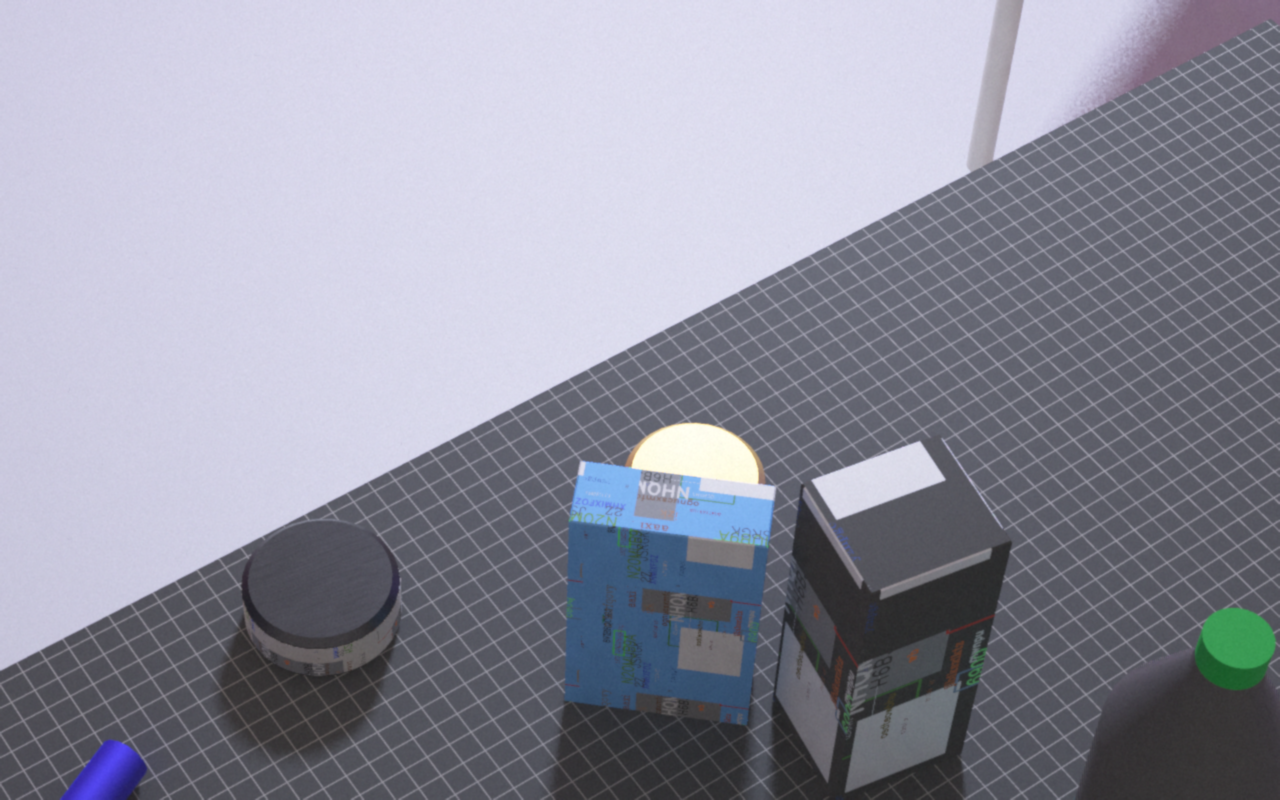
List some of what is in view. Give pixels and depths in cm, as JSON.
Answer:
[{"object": "can", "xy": [321, 597], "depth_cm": 143.4}]

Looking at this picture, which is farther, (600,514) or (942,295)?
(942,295)

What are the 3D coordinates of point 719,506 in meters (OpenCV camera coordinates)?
(0.039, 0.052, 1.323)

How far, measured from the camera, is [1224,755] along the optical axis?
1122 mm

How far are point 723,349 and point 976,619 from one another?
13.04 inches

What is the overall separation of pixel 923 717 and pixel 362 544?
318 millimetres

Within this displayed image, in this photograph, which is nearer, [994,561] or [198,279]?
[994,561]

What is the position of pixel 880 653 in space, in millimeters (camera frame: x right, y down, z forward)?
(116, 123, 1303)

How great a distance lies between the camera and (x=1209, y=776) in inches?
44.36

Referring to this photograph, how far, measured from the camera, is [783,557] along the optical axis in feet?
4.936

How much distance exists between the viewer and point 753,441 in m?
1.556

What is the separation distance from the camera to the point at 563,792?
55.29 inches

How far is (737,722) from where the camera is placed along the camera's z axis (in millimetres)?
1432

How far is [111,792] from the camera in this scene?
1370 mm

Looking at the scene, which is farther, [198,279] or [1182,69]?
[198,279]

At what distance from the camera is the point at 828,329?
5.287 feet

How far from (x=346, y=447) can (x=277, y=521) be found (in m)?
0.109

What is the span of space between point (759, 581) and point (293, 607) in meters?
0.263
